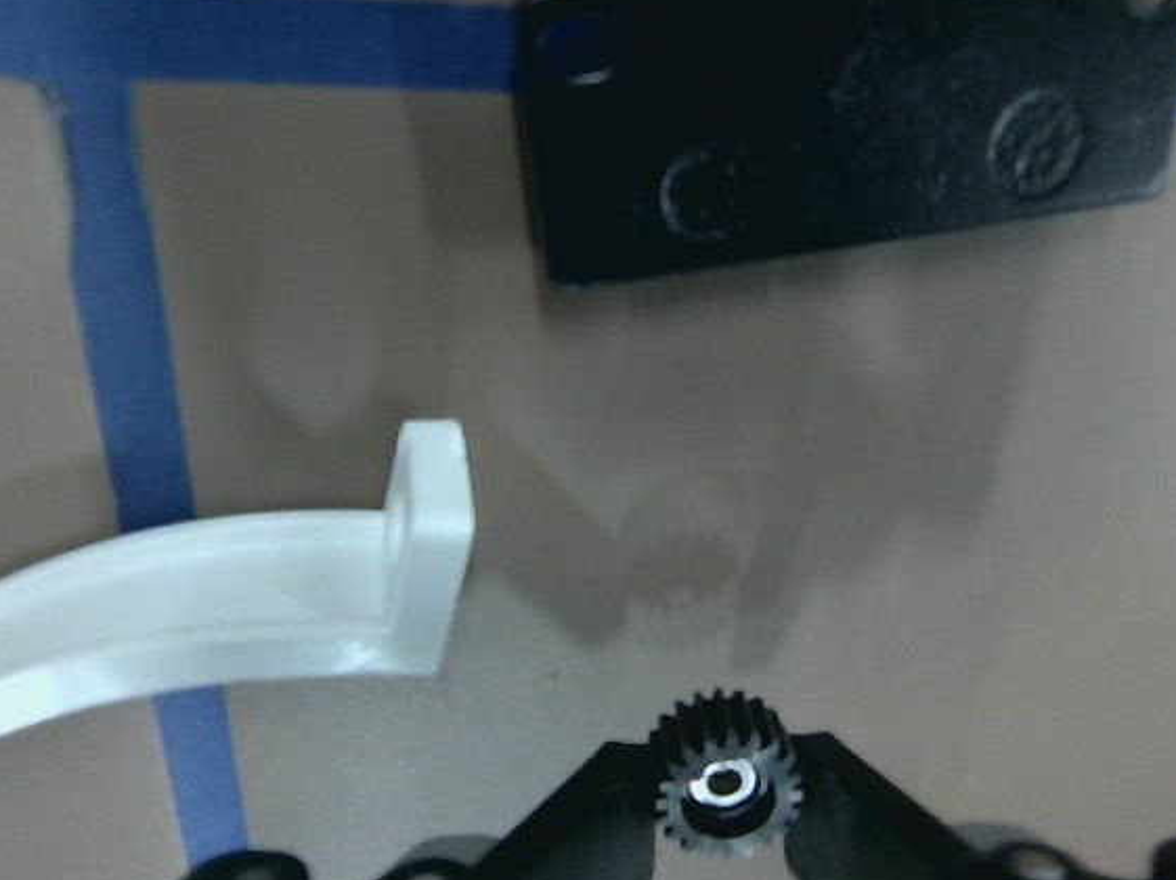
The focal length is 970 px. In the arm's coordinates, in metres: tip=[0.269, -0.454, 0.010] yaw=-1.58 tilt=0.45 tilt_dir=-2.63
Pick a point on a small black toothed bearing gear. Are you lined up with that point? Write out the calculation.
Small black toothed bearing gear: pixel (728, 793)
Where the gripper would land: (685, 702)
Error right in the picture: about -0.003 m
Error up in the picture: about 0.012 m, ignoring height (the point only appears below the landing spot because of the viewpoint)
Picture right, in the arm's axes = (cos(yaw), sin(yaw)) = (cos(-1.58), sin(-1.58)) = (-0.009, -1.000)
Picture up, in the arm's axes = (-sin(yaw), cos(yaw)) = (1.000, -0.009)
Move = error right * picture right + error up * picture up = -0.003 * (-0.009, -1.000) + 0.012 * (1.000, -0.009) = (0.012, 0.003) m
Goal = tip + move = (0.269, -0.454) + (0.012, 0.003) = (0.281, -0.451) m
Length of the move = sqrt(0.012^2 + 0.003^2) = 0.012 m
Lined up (within 0.02 m)? 0.012 < 0.02, so yes
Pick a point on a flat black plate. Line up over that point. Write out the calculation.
Flat black plate: pixel (854, 97)
Where the gripper would land: (685, 702)
Error right in the picture: about 0.017 m
Error up in the picture: about 0.106 m
Picture right, in the arm's axes = (cos(yaw), sin(yaw)) = (cos(-1.58), sin(-1.58)) = (-0.009, -1.000)
Picture up, in the arm's axes = (-sin(yaw), cos(yaw)) = (1.000, -0.009)
Move = error right * picture right + error up * picture up = 0.017 * (-0.009, -1.000) + 0.106 * (1.000, -0.009) = (0.106, -0.018) m
Goal = tip + move = (0.269, -0.454) + (0.106, -0.018) = (0.375, -0.472) m
Length of the move = sqrt(0.106^2 + (-0.018)^2) = 0.108 m
Lined up to begin with (within 0.02 m)? 0.108 >= 0.02, so no
